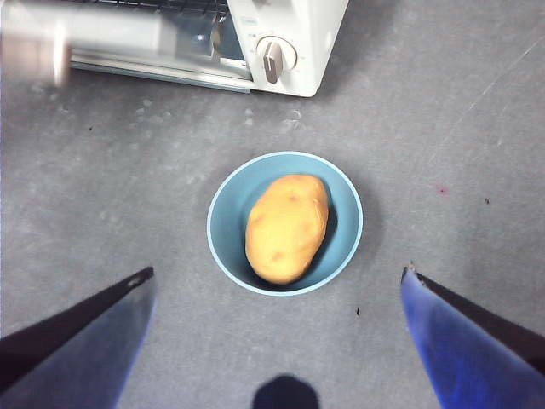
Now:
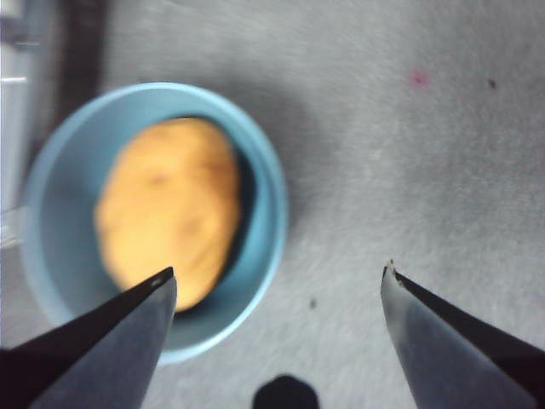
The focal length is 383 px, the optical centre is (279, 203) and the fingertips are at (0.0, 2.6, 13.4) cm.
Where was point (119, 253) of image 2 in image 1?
[261, 233]
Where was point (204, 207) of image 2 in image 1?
[314, 219]
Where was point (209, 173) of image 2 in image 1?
[318, 203]
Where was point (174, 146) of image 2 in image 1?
[304, 183]
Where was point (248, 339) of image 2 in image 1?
[308, 326]
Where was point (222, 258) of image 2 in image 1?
[310, 257]
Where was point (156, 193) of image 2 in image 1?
[291, 204]
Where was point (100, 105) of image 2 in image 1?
[261, 158]
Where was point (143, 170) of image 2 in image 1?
[286, 192]
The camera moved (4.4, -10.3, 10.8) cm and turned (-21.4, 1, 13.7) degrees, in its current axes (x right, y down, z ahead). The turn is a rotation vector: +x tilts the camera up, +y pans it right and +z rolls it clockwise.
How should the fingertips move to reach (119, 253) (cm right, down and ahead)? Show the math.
In image 1: (261, 233)
Lens distortion: small
With the camera's turn undone = (261, 233) rotated by (21.4, -1, -13.7) degrees = (244, 92)
Disparity in y = 92 − 253 = -161 px
Pixels from centre = 92 − 203 = -111 px
Depth = (focal length × move down − pixels from centre × move ahead) / disparity = (383 × (-10.3) − (-111) × 10.8) / (-161) = (-3944.9 − (-1198.8)) / (-161) = -2746.1 / (-161) = 17.1 cm
Right of the camera = (x − centre x) × depth / focal length = (119 − 279) × 17.1 / 383 = -7.1 cm
Down from the camera = (y − centre y) × depth / focal length = (253 − 203) × 17.1 / 383 = 2.2 cm
Offset = (right, down, depth) − fingertips = (-7.1, 2.2, 17.1) − (0.0, 2.6, 13.4) = (-7.1, -0.4, 3.7) cm
Between the fingers? no
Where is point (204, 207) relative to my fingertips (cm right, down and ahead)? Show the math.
In image 1: (314, 219)
Lens distortion: small
With the camera's turn undone = (314, 219) rotated by (21.4, -1, -13.7) degrees = (294, 64)
Disparity in y = 64 − 207 = -143 px
Pixels from centre = 64 − 203 = -139 px
Depth = (focal length × move down − pixels from centre × move ahead) / disparity = (383 × (-10.3) − (-139) × 10.8) / (-143) = (-3944.9 − (-1501.2)) / (-143) = -2443.7 / (-143) = 17.1 cm
Right of the camera = (x − centre x) × depth / focal length = (204 − 279) × 17.1 / 383 = -3.3 cm
Down from the camera = (y − centre y) × depth / focal length = (207 − 203) × 17.1 / 383 = 0.2 cm
Offset = (right, down, depth) − fingertips = (-3.3, 0.2, 17.1) − (0.0, 2.6, 13.4) = (-3.3, -2.4, 3.7) cm
Between the fingers? no
